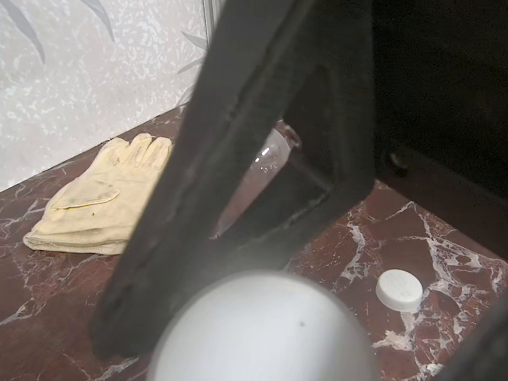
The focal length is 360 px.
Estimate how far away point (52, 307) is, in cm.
34.2
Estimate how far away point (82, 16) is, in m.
0.56
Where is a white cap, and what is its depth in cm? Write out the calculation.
Position in the image: (397, 290)
Edges: (392, 309), (406, 271)
Apparent size = √((406 - 392)² + (309 - 271)²) = 40 px
True size ≈ 3.9 cm
Depth = focal length × true size / apparent size = 360 × 3.9 / 40 = 35.1 cm
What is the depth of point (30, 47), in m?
0.51
